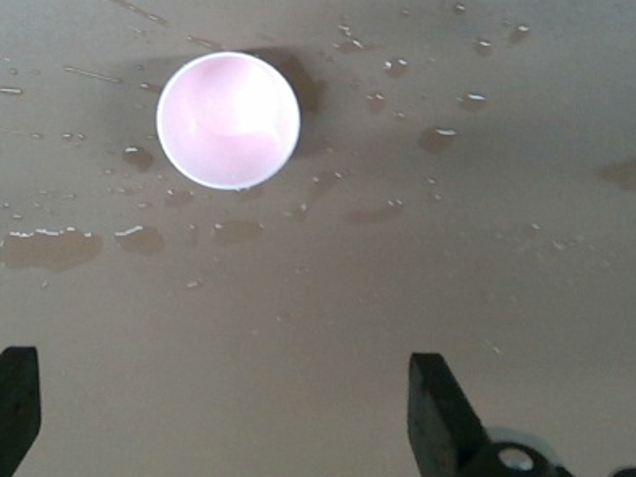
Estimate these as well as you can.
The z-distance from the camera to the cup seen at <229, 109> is 36.6 centimeters.
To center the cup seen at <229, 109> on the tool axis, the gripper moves 1.0 centimeters to the left and 6.8 centimeters up.
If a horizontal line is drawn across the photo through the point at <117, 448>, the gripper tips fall above it.
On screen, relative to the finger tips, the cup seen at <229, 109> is higher.
